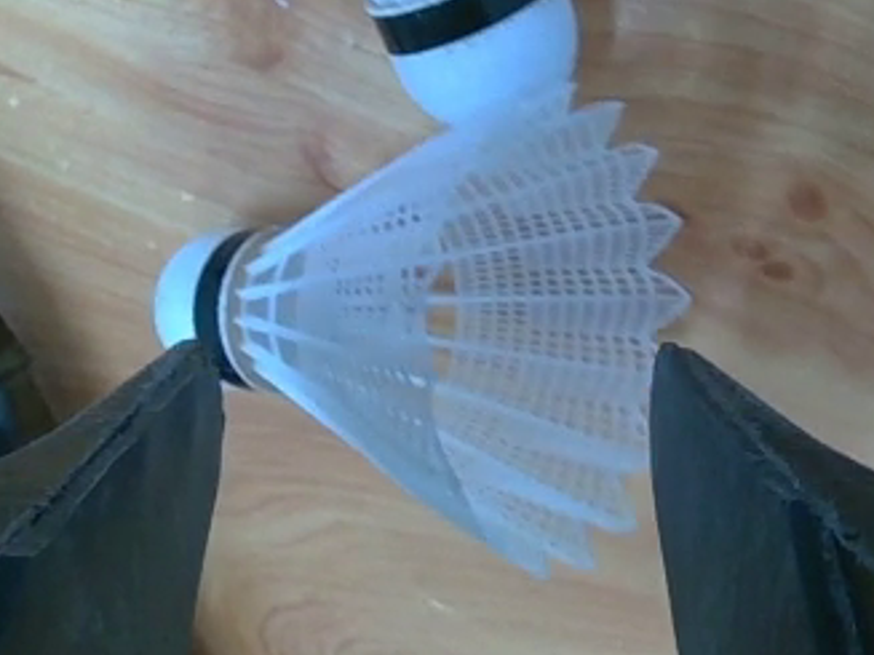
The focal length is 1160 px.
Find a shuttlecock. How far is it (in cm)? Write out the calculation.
Pixel: (450, 314)
Opposite edges: (364, 452), (578, 110)
Size in pixels = √((578 − 364)² + (452 − 110)²) = 403 px
Real size ≈ 5.7 cm
Depth = focal length × real size ÷ size in pixels = 1160 × 5.7 ÷ 403 = 16.4 cm
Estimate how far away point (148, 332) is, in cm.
21.5
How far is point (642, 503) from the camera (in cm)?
18.7
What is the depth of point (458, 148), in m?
0.160
